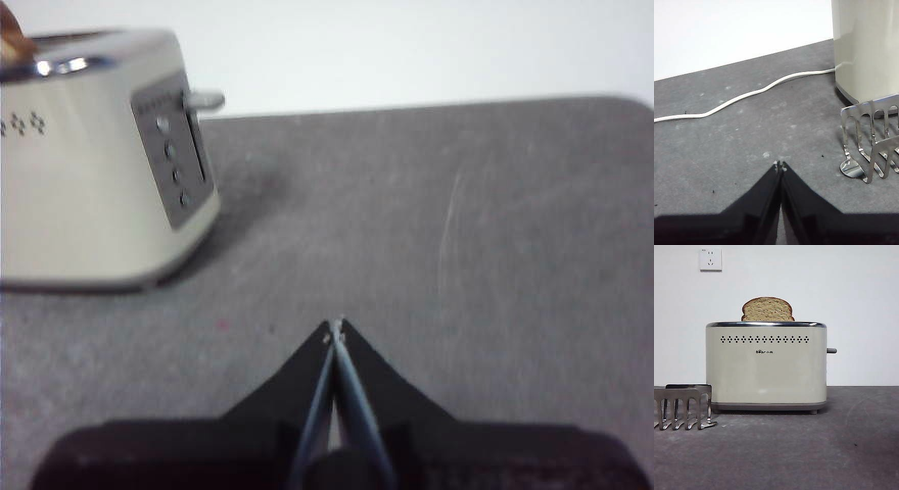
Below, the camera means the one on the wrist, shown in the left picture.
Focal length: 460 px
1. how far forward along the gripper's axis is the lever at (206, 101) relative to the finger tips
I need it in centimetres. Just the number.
26.9
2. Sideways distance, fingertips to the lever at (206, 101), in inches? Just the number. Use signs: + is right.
-3.9
